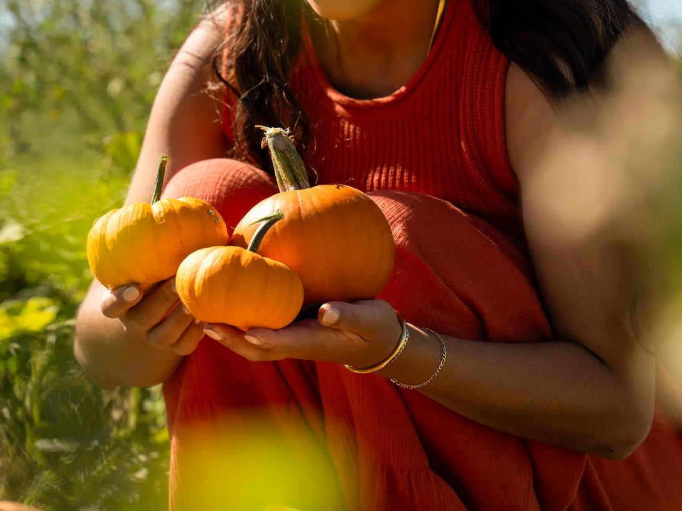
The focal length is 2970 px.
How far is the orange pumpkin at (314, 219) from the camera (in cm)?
198.9
